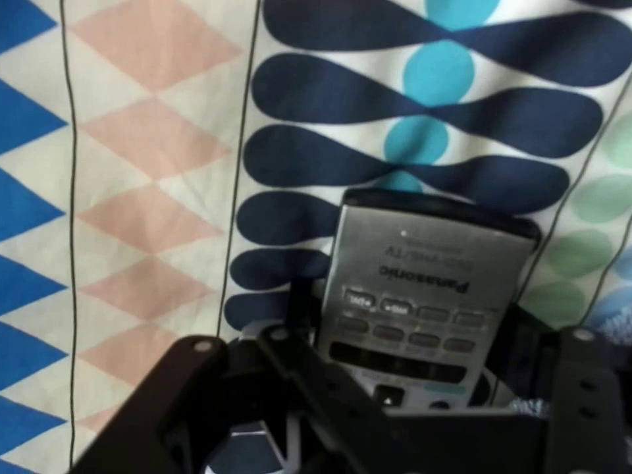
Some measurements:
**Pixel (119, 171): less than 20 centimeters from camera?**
yes

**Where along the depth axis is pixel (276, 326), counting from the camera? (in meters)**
0.124 meters, roughly.

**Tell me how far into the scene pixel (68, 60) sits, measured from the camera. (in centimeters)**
12.4 centimeters or so.

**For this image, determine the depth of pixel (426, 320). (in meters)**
It's roughly 0.143 meters from the lens.

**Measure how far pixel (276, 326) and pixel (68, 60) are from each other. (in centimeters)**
Roughly 8.8 centimeters.

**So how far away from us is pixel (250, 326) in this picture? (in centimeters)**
Pixel (250, 326) sits about 15.7 centimeters away.

